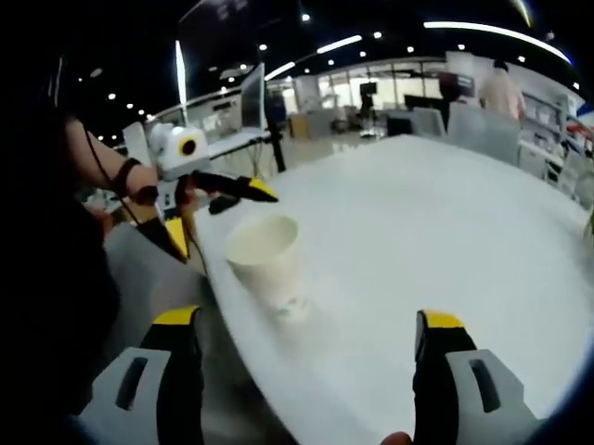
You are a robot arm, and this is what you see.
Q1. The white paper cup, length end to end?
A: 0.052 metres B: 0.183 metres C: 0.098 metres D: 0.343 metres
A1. C: 0.098 metres

